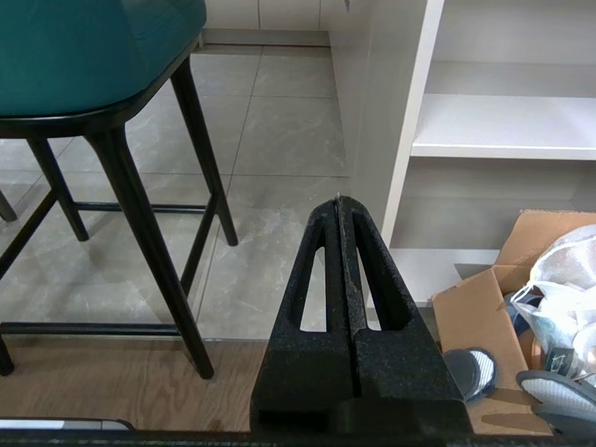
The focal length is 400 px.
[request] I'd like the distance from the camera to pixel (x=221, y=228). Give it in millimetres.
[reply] 1130 millimetres
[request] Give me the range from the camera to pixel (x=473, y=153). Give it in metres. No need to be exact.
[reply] 0.57 metres
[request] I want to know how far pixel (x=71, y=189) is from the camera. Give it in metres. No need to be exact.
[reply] 1.27 metres
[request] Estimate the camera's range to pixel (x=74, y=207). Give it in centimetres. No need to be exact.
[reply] 102 centimetres
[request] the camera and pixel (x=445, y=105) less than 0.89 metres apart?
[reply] Yes
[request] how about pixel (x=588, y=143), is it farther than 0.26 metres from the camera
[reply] Yes
